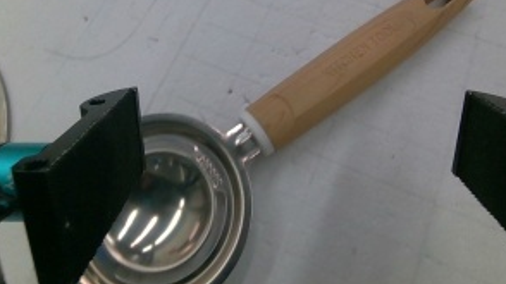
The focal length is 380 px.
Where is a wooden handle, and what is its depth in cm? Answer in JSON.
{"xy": [362, 57], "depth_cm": 15.2}
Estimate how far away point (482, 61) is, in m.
0.167
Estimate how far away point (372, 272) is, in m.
0.138
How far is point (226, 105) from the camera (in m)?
0.166
